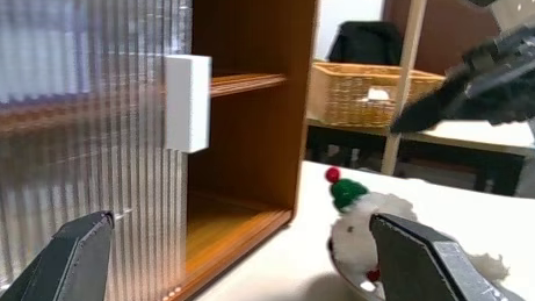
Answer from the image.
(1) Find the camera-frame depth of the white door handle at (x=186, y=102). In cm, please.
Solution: 28.7
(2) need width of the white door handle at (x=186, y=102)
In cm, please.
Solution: 2.8
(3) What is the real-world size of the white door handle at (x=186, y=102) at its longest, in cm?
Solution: 6.1
